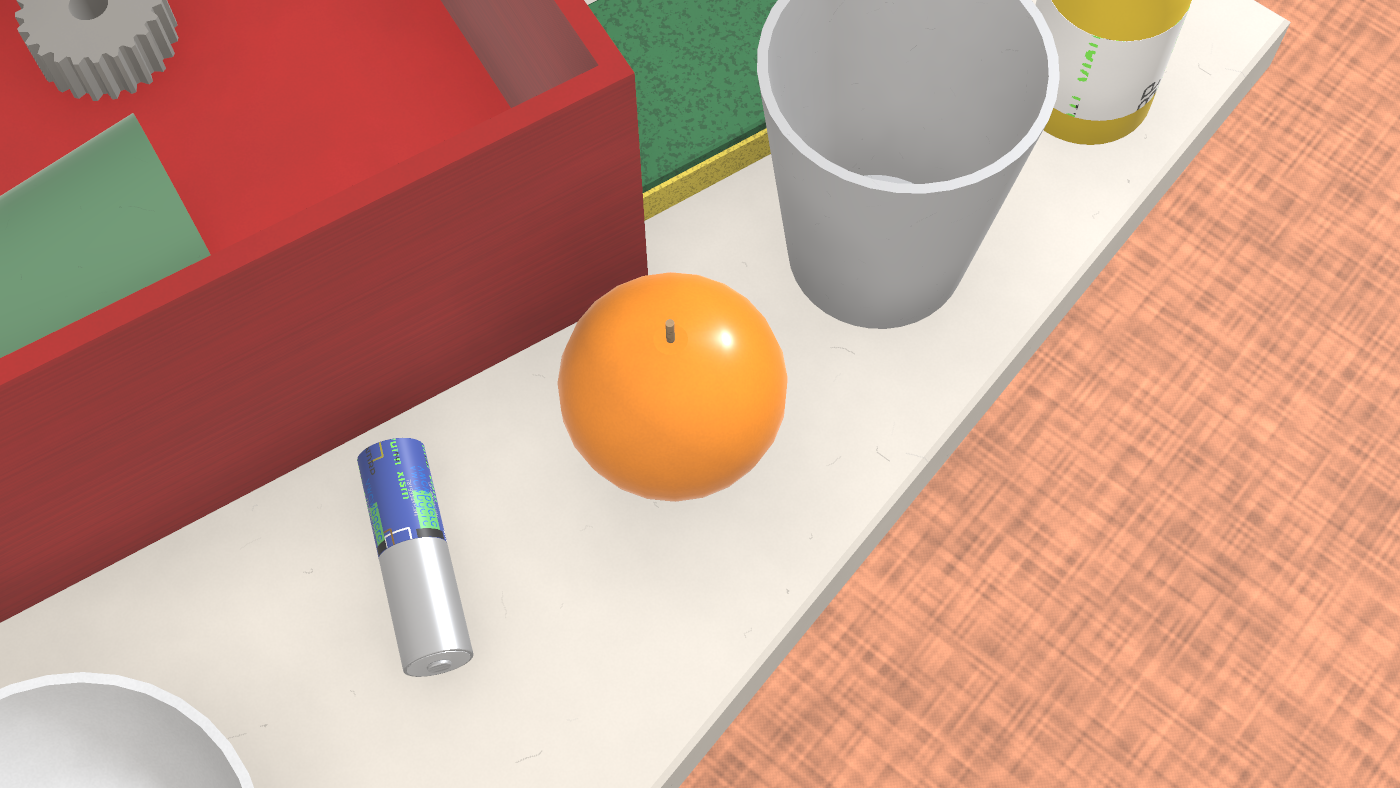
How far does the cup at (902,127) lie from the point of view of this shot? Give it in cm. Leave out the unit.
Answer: 58.6
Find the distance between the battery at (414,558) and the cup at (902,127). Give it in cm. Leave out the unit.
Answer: 20.8
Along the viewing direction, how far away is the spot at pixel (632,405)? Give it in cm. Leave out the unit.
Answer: 51.4
